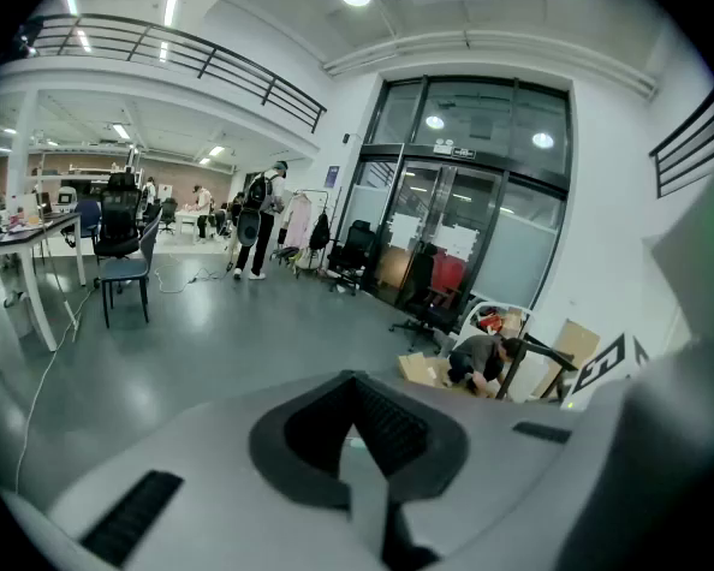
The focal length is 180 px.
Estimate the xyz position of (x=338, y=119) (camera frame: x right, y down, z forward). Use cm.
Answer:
(-38.7, -347.3, 297.7)

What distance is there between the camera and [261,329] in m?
1.487

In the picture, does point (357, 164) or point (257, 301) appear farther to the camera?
point (357, 164)

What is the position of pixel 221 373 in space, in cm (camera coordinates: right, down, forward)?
(-85.7, 56.3, 93.2)

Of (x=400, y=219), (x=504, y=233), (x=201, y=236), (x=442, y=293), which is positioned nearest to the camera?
(x=442, y=293)

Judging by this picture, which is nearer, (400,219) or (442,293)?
(442,293)

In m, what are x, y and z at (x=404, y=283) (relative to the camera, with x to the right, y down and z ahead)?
(0.803, -0.039, 3.007)

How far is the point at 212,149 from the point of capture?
2.900 meters

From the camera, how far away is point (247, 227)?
195.2cm

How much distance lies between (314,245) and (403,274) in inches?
61.85

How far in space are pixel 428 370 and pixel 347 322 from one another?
3.414ft

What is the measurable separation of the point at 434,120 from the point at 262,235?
3.521 meters

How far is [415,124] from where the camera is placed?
2.572m

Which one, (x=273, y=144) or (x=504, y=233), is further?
(x=273, y=144)

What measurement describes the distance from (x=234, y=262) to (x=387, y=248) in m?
2.713

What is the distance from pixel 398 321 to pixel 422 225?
5.187ft

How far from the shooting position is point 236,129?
236.2 centimetres

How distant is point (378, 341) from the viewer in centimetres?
189.5

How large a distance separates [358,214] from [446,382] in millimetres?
3128

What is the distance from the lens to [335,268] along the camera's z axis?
3.778 m

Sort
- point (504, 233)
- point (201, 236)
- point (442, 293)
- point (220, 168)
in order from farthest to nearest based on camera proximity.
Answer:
point (220, 168)
point (201, 236)
point (504, 233)
point (442, 293)

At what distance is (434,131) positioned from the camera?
245.5 cm

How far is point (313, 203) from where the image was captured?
3.353 metres
